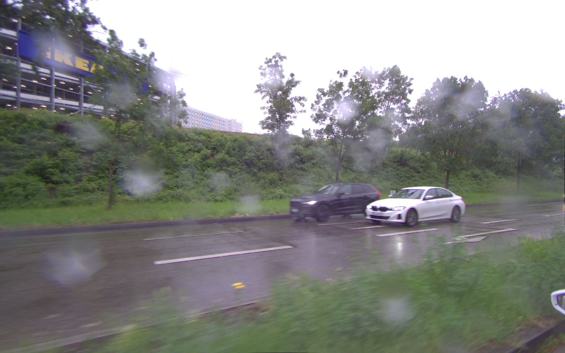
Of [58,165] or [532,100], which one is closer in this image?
[58,165]

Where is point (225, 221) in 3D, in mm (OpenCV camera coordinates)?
(-2592, 1809, 12778)

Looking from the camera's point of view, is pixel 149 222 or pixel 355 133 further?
pixel 355 133

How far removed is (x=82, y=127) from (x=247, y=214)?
1670 centimetres

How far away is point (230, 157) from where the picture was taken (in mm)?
24850

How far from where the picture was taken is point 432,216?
1143 cm

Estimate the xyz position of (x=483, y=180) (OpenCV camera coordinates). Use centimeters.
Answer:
(2721, 28, 3968)

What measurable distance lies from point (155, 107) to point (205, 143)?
11.7 m

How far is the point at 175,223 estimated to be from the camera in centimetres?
1150

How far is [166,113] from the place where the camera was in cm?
1588

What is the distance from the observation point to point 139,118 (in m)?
12.1

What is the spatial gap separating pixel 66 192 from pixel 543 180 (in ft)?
211

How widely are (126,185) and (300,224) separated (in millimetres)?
12295

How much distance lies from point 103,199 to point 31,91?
56.6 m

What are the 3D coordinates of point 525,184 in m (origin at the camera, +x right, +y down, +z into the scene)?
(34.90, 0.82, 42.05)

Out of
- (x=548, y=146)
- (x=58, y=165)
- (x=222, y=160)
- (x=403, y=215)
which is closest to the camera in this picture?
(x=403, y=215)

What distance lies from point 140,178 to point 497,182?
4388 centimetres

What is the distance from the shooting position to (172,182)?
19.8 metres

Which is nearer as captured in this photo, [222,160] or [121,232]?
[121,232]

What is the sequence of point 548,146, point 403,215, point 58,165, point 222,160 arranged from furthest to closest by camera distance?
point 548,146
point 222,160
point 58,165
point 403,215

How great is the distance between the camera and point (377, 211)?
11440mm

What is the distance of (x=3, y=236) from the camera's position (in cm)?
875

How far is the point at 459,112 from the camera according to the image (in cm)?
2430
